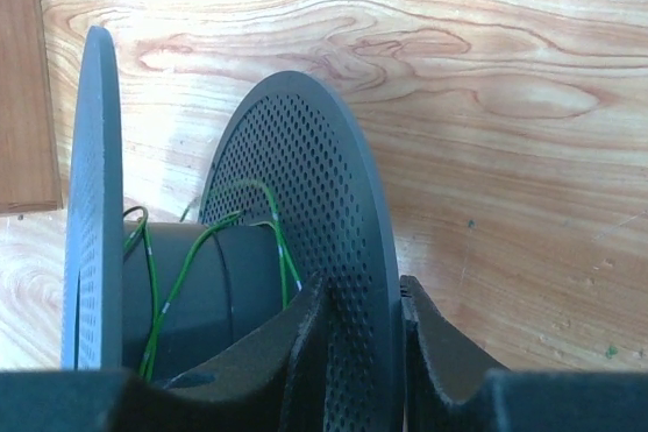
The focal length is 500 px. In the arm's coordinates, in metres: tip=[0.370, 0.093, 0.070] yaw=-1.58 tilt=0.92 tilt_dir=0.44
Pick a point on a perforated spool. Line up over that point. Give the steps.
Perforated spool: pixel (293, 146)
Spot straight below the gripper: (369, 287)
Gap right in the picture ≈ -0.035 m
Gap up in the picture ≈ 0.044 m
Picture right, in the arm's axes = (cos(yaw), sin(yaw)) = (cos(-1.58), sin(-1.58)) = (-0.009, -1.000)
Picture up, in the arm's axes = (-sin(yaw), cos(yaw)) = (1.000, -0.009)
Move = gap right × picture right + gap up × picture up = -0.035 × (-0.009, -1.000) + 0.044 × (1.000, -0.009) = (0.044, 0.035) m
Goal = tip + move = (0.370, 0.093) + (0.044, 0.035) = (0.414, 0.128) m
Length of the move = √(0.044² + 0.035²) = 0.056 m
Lined up before the move (within 0.02 m)? 0.056 ≥ 0.02, so no
